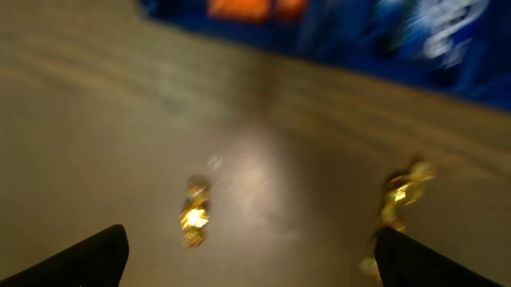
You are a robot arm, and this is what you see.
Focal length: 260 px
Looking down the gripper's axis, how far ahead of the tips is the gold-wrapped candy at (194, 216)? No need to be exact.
roughly 9cm

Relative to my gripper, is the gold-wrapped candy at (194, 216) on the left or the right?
left

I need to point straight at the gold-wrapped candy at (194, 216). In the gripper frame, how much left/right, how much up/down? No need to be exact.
5cm left, 8cm down

